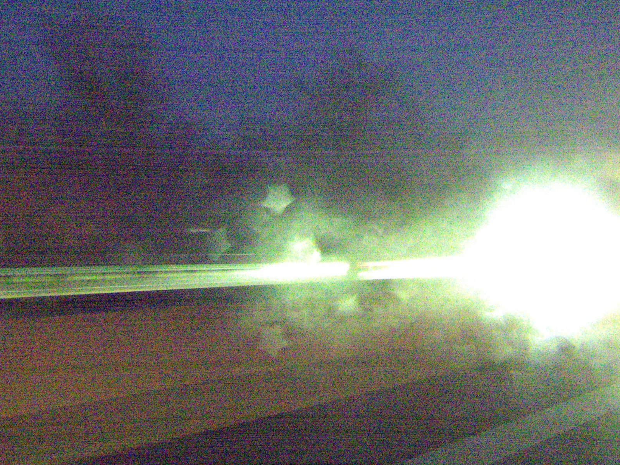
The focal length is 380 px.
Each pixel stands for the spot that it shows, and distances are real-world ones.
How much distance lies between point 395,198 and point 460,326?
114 feet

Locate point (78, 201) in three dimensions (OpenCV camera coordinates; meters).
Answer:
(-15.19, -1.96, 25.39)

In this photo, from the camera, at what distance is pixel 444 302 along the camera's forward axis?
4564 mm

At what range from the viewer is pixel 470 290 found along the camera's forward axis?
4851 mm

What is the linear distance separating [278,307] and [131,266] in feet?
59.9

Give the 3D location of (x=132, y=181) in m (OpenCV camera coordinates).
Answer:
(-13.77, -3.78, 29.97)

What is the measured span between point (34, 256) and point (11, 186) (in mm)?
9118

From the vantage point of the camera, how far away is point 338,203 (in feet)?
145

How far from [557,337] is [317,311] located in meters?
3.93

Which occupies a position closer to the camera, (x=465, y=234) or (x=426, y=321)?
(x=426, y=321)

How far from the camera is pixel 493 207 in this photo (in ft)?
151

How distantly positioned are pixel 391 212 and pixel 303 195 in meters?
11.3

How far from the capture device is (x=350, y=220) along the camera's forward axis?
3700cm

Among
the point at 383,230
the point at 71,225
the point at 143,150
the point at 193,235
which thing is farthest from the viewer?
the point at 383,230

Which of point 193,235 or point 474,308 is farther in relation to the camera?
point 193,235

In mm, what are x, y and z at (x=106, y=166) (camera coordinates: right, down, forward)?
(-13987, -4342, 26574)

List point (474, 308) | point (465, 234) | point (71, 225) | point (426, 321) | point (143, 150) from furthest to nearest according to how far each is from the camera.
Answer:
point (465, 234) → point (143, 150) → point (71, 225) → point (474, 308) → point (426, 321)

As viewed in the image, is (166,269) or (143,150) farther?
(143,150)

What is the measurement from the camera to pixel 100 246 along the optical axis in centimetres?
2669

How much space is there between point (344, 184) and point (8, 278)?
2218cm

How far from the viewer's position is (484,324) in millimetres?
4876

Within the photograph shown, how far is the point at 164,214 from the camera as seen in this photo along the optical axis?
28.1 meters

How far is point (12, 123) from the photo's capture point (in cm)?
2621
